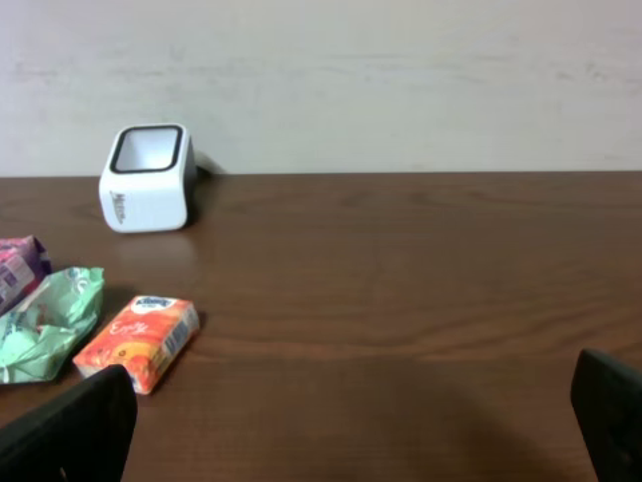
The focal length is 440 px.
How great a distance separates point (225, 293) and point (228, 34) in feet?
1.093

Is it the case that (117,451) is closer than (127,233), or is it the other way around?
(117,451)

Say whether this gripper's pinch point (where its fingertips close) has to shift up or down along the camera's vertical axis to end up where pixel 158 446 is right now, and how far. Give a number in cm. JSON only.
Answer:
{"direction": "down", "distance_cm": 9.1}

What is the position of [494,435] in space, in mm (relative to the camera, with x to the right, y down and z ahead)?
(107, 120, 261)

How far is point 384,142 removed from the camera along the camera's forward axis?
59.6 centimetres

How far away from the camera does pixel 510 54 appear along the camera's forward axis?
0.529 meters

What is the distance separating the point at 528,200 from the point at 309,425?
0.404m

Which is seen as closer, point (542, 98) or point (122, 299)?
point (122, 299)

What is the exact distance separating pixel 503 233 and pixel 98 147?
548 millimetres

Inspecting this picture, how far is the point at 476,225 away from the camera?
18.82 inches

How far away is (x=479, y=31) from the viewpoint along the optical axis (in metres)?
0.518

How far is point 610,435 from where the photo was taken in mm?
81

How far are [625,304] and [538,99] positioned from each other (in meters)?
0.314

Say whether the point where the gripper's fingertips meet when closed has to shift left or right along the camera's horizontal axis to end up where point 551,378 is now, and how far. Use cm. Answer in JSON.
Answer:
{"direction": "right", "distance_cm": 15.7}

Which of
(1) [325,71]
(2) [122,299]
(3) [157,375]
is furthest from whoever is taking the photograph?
(1) [325,71]

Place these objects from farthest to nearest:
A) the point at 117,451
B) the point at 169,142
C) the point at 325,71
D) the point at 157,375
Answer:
the point at 325,71, the point at 169,142, the point at 157,375, the point at 117,451

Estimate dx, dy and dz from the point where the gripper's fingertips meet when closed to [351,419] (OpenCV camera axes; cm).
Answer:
(1.5, 8.0, 18.3)

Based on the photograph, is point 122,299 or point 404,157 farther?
point 404,157

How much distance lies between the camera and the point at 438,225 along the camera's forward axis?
0.482 metres

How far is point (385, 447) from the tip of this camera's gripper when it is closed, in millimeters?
191

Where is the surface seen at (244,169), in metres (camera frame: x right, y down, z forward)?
(-0.109, -0.103, 0.629)

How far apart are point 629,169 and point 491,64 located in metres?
0.264

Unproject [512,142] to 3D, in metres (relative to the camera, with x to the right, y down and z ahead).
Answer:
(0.267, -0.136, 0.586)

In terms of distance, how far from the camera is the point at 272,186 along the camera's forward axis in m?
0.588

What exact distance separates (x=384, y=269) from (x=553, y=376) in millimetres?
171

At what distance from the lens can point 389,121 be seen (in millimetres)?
581

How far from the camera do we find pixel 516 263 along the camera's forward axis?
41.4 centimetres
